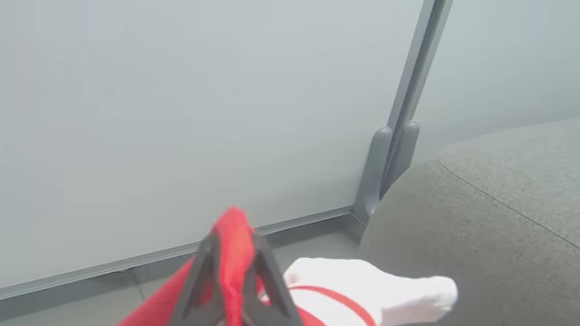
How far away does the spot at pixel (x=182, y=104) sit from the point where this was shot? 60.5 centimetres
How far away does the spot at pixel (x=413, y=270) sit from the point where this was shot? 50.9 centimetres
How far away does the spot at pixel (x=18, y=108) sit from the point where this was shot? 48.8 centimetres
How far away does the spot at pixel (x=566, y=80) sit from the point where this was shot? 112.6 centimetres
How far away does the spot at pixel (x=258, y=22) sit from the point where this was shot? 61.8 centimetres
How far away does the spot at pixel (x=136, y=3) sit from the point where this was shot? 51.6 centimetres
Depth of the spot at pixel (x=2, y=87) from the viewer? 47.0 centimetres
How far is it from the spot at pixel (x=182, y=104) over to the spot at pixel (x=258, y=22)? 14.6 centimetres
